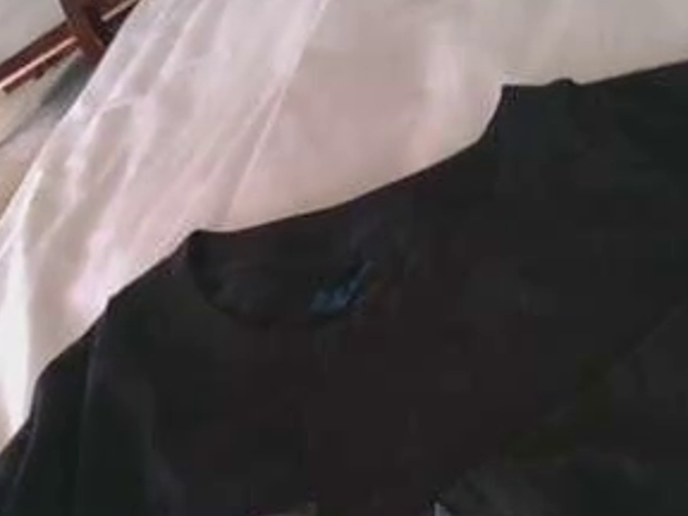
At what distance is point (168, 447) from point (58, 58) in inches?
160.81

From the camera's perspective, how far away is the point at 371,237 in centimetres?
38.6

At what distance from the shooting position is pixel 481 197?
1.201 ft

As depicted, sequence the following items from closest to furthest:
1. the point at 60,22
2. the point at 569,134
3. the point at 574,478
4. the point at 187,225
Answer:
the point at 574,478
the point at 569,134
the point at 187,225
the point at 60,22

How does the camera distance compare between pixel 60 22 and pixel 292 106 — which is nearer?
pixel 292 106

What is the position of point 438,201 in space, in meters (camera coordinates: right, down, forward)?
(0.037, -0.022, 0.378)

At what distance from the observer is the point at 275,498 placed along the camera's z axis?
12.65 inches

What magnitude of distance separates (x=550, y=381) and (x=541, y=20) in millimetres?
213

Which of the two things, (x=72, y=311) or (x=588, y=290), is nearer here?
(x=588, y=290)

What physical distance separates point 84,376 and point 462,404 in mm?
189

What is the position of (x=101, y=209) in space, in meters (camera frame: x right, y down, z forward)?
(-0.161, -0.032, 0.622)

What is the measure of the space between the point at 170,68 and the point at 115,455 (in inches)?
18.65

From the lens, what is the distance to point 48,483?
35.4cm

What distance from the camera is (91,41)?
5.575 ft

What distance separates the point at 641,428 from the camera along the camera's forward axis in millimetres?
254

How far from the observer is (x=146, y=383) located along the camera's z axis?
38.7cm

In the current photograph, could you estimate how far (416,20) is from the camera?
1.719ft

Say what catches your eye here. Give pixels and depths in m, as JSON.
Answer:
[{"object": "black fabric", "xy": [634, 318], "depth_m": 0.286}]
